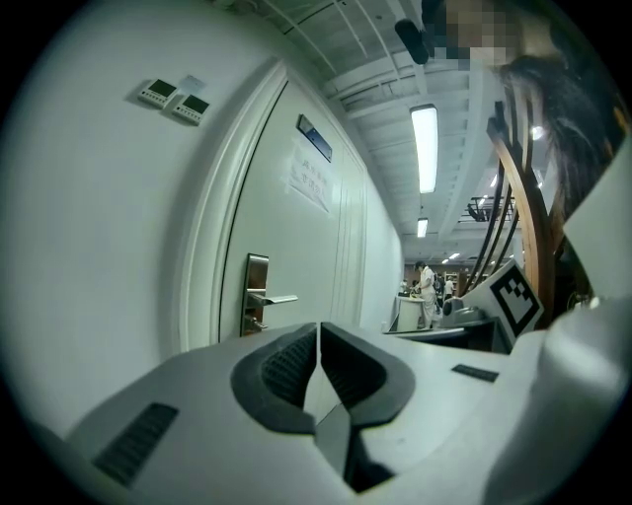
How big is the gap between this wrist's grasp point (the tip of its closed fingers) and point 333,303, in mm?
705

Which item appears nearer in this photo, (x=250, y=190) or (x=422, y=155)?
(x=250, y=190)

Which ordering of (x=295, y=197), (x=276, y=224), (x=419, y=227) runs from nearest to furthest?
(x=276, y=224) → (x=295, y=197) → (x=419, y=227)

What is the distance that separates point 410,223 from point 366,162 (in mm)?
2549

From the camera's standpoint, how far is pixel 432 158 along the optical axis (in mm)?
1024

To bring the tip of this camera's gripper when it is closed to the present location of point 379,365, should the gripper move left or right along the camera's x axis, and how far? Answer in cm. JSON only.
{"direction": "right", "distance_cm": 2.1}

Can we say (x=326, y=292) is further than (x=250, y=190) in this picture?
Yes

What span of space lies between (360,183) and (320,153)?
55.5 cm

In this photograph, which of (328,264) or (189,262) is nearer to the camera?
(189,262)

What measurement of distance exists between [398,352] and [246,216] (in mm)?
436

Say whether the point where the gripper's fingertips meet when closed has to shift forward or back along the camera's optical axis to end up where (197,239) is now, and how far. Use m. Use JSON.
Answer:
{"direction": "forward", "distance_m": 0.162}

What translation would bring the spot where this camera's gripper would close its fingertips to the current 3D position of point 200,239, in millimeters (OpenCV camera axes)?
(-264, -82, 171)

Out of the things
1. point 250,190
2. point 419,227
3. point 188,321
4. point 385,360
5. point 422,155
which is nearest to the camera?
point 385,360

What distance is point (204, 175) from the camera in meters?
0.279

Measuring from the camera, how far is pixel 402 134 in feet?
3.859

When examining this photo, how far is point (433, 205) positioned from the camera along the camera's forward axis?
7.645 ft

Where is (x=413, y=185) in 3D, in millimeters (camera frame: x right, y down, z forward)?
(1489, -1023, 1959)

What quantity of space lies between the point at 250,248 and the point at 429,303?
3.240 metres

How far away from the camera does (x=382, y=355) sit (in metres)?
0.061

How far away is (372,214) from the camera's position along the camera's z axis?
4.741 feet

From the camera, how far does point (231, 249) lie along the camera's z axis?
360 mm

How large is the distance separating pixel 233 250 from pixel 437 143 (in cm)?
158.0

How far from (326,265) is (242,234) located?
43.7cm

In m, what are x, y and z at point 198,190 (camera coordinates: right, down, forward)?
(-0.268, -0.139, 0.273)

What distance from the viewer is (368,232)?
1325 mm

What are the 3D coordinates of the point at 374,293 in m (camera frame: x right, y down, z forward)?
(0.632, 0.455, 1.534)

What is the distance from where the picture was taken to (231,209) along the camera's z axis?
35.5 cm
